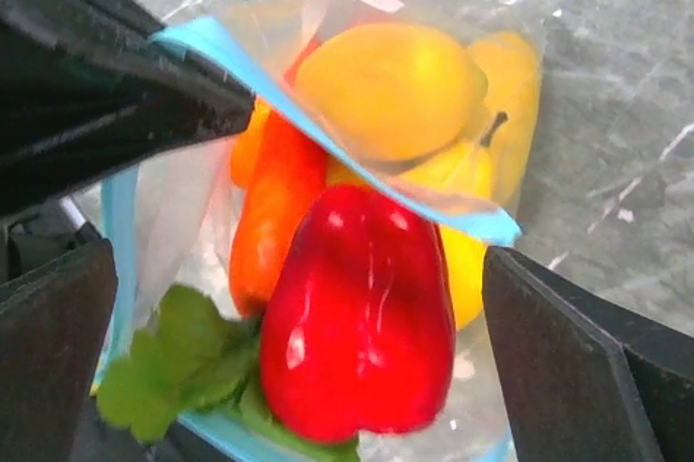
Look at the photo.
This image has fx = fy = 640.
Q: What's the actual width across the food @ <357, 322>?
[A] 10.6 cm [B] 6.5 cm
A: B
Q: Is it the yellow lemon @ <392, 81> or the food @ <357, 322> that's farther from the camera?
[A] the yellow lemon [B] the food
A: A
